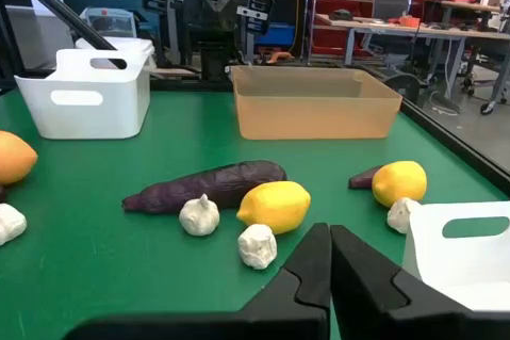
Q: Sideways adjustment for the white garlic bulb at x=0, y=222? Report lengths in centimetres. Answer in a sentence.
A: The TCP must translate sideways to align with the white garlic bulb at x=0, y=222, by 25.6 centimetres left.
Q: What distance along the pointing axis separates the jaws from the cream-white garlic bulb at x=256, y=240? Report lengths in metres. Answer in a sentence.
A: Moving straight along its axis, the tool tip reaches the level of the cream-white garlic bulb at x=256, y=240 after 0.146 metres.
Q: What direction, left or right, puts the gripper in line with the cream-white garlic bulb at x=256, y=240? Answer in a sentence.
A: Relative to the gripper, the cream-white garlic bulb at x=256, y=240 is on the left.
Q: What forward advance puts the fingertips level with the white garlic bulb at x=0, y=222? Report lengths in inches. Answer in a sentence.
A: In the pointing direction, the distance still to close between the jaws and the white garlic bulb at x=0, y=222 is 6.1 inches.
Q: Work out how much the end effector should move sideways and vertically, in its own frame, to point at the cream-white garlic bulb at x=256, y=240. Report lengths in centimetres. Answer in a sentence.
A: Aligning the claw with the cream-white garlic bulb at x=256, y=240 in the tool frame takes 4.4 centimetres left and 8.7 centimetres down.
